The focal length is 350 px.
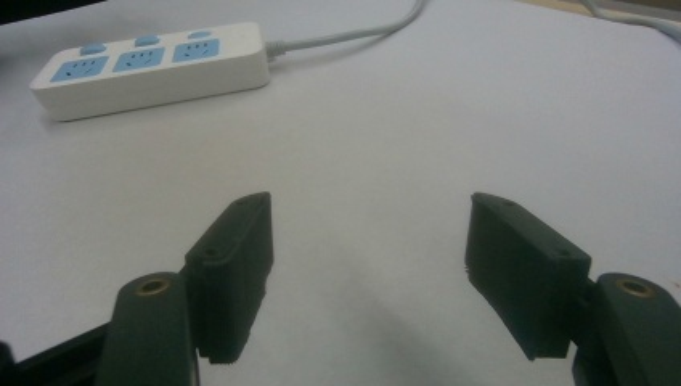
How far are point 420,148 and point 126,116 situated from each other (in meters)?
0.213

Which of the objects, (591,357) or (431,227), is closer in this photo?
(591,357)

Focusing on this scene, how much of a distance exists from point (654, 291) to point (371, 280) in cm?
10.6

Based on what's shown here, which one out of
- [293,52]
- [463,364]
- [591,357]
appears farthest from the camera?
[293,52]

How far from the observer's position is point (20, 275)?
0.551ft

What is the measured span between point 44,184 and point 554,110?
33.0 centimetres

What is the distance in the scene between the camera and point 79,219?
190mm

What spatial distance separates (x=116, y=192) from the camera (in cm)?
20.3

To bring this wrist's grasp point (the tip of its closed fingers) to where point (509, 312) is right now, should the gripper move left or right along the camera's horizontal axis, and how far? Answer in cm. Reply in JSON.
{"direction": "right", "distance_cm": 3.1}

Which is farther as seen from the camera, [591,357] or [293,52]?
[293,52]

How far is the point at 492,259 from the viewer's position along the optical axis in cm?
8.7

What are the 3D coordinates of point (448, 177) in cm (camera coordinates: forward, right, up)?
(19.8, 6.2, 0.8)

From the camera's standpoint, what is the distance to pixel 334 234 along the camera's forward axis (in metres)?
0.175

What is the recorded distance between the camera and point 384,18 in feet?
1.152

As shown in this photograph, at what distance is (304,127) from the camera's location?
235mm

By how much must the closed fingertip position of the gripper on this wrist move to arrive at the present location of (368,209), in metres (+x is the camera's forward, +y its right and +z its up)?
(0.072, 0.006, -0.003)

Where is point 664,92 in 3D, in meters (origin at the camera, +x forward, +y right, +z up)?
(0.243, 0.226, 0.070)

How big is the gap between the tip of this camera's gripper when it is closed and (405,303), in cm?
5.8

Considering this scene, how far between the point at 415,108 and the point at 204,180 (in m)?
0.147

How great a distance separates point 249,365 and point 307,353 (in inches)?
0.89

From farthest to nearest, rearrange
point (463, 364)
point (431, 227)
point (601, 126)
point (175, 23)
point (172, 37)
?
point (175, 23), point (172, 37), point (601, 126), point (431, 227), point (463, 364)

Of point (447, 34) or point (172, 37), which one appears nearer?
point (172, 37)

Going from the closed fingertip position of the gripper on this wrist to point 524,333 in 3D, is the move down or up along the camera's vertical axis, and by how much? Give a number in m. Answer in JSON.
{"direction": "down", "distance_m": 0.024}

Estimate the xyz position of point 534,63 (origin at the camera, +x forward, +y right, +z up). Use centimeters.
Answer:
(27.8, 15.6, 10.4)

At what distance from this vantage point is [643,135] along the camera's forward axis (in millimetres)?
213

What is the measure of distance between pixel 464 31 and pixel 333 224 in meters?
0.250

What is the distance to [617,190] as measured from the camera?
18.4 centimetres
